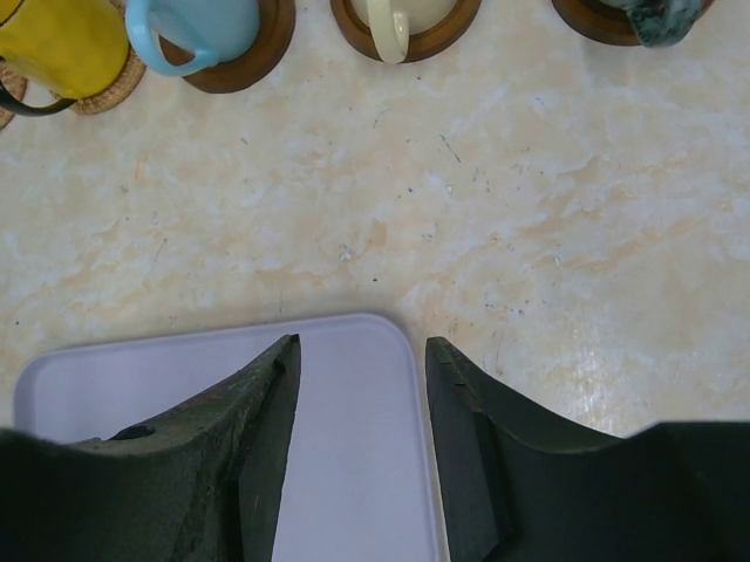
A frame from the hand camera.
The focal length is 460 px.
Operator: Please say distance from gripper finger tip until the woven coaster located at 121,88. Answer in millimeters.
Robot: 340
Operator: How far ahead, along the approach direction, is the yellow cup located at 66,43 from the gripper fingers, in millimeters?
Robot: 246
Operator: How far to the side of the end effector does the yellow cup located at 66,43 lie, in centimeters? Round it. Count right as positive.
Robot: -21
